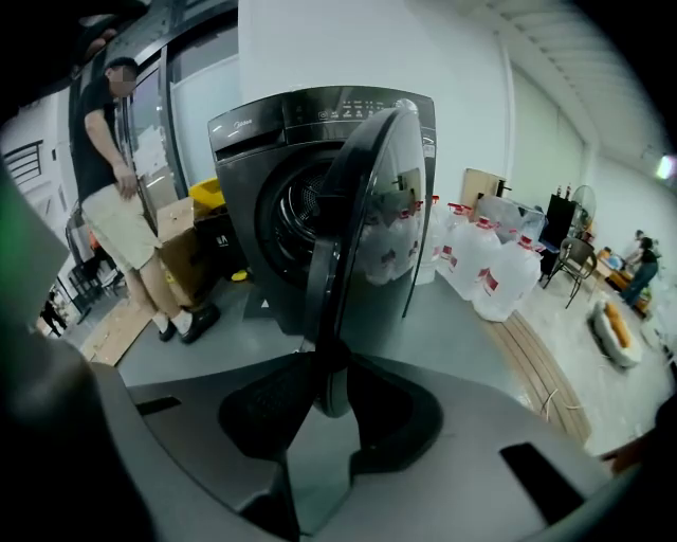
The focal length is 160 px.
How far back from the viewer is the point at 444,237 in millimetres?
879

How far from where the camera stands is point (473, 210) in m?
1.113

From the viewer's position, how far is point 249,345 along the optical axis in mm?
631

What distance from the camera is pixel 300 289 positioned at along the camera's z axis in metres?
0.524

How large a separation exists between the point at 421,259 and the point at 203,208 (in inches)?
57.84

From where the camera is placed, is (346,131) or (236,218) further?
(236,218)

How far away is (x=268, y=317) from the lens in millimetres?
769

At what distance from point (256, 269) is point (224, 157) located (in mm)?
327

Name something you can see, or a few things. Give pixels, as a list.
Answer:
- open door (366,212)

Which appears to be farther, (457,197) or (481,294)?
(457,197)

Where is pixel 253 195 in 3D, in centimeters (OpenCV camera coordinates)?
(-20.4, -19.6, 34.5)

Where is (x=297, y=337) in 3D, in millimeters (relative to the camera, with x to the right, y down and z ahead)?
(-168, 276, 666)

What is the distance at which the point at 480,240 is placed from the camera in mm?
657

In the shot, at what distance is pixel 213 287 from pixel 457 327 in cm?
153.4

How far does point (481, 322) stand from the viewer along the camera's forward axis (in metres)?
0.679

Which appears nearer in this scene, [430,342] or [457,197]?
[430,342]

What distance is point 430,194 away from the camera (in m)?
0.357

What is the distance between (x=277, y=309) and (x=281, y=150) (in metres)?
0.511
